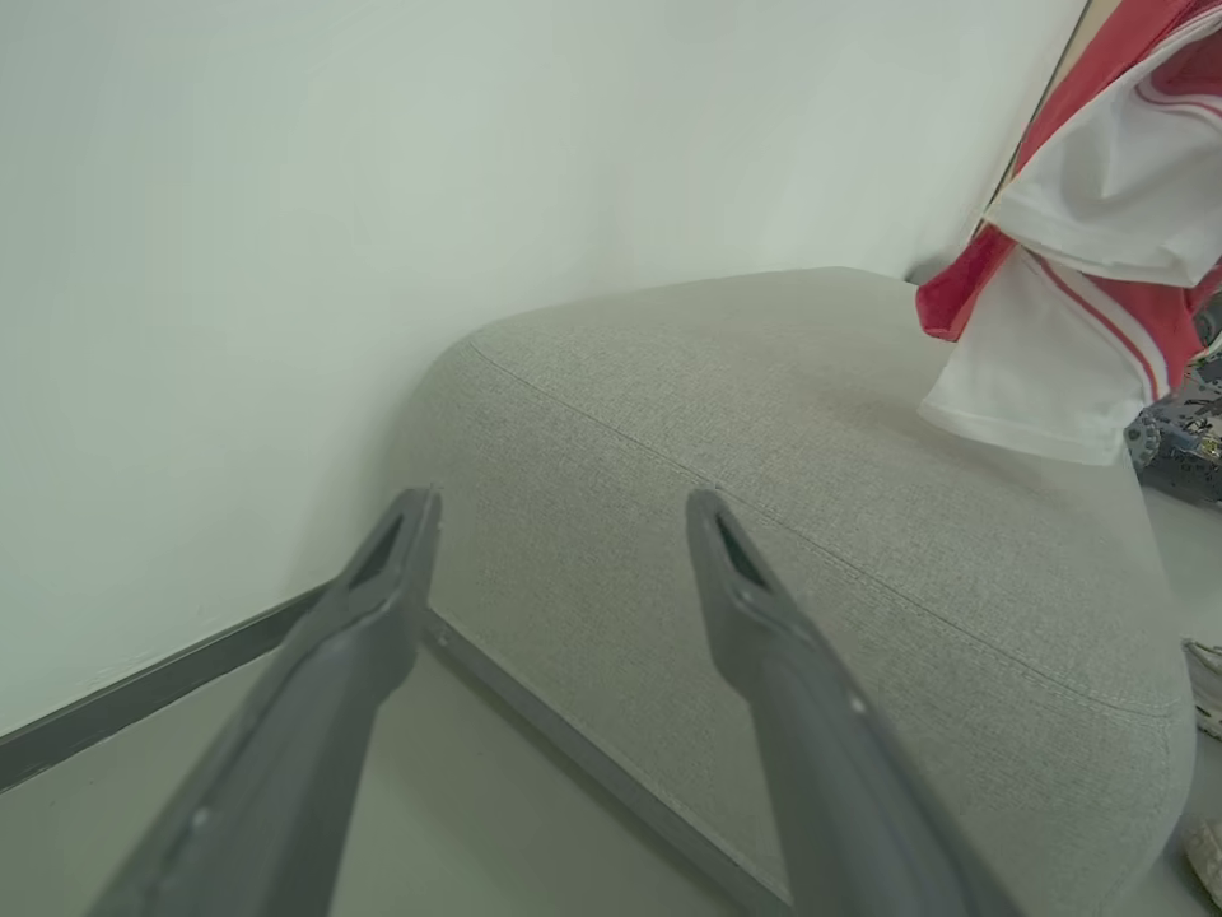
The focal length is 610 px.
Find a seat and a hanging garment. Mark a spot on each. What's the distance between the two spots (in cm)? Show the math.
Seat: pixel (821, 447), depth: about 39.0 cm
Hanging garment: pixel (1113, 254), depth: about 30.5 cm
Offset across the image: about 15.3 cm
Depth offset = 39.0 - 30.5 = 8.5 cm
Straight-line distance = sqrt(offset across the image^2 + depth offset^2) = sqrt(15.3^2 + 8.5^2) = 17.5 cm
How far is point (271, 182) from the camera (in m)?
0.36
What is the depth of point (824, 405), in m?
0.43
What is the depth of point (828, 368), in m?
0.50
